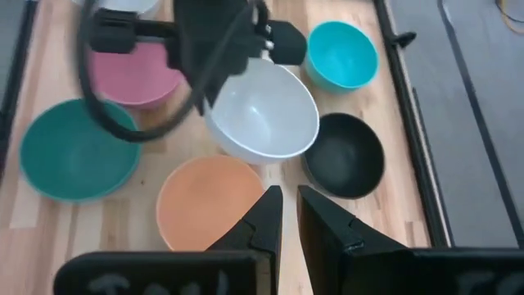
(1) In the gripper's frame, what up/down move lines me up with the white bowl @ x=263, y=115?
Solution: 0.030 m down
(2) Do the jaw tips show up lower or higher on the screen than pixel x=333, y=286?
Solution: Higher
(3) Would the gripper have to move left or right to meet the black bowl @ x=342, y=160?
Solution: Right
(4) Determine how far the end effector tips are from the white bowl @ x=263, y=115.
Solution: 0.267 m
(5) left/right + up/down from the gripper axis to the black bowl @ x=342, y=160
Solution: 0.139 m right, then 0.139 m down
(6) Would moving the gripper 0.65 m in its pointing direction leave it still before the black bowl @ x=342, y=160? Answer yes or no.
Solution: No
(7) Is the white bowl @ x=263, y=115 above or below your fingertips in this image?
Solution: Above
